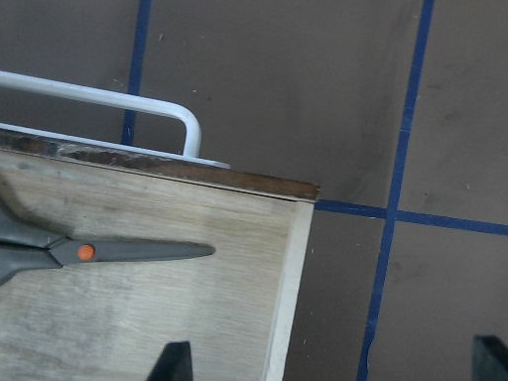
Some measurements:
[request] Tell me which way, left or right, the TCP should go for the scissors at <11, 246>. Use a full sentence.
[reply] Compared with the jaws, the scissors at <11, 246> is off to the left.
[request] How far in the gripper's pointing direction does the scissors at <11, 246> lie beyond the fingertips? No need to be exact. Use a full sentence.
[reply] For the fingertips to be even with the scissors at <11, 246>, the arm must advance 13cm.
